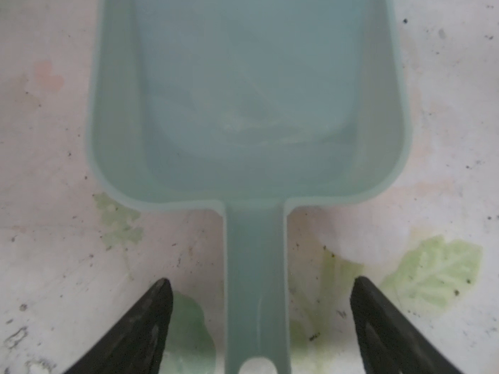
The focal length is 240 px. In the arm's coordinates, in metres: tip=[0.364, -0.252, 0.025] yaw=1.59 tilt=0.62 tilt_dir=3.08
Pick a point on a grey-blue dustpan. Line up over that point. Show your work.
Grey-blue dustpan: pixel (249, 92)
Where the gripper would land: (261, 295)
Error right in the image ≈ -0.005 m
Error up in the image ≈ 0.082 m
Image right, in the arm's axes = (cos(yaw), sin(yaw)) = (cos(1.59), sin(1.59)) = (-0.019, 1.000)
Image up, in the arm's axes = (-sin(yaw), cos(yaw)) = (-1.000, -0.019)
Move = error right · image right + error up · image up = -0.005 · (-0.019, 1.000) + 0.082 · (-1.000, -0.019) = (-0.082, -0.007) m
Goal = tip + move = (0.364, -0.252) + (-0.082, -0.007) = (0.282, -0.259) m
Distance to move = √((-0.082)² + (-0.007)²) = 0.082 m
Lined up already (within 0.02 m)? 0.082 ≥ 0.02, so no
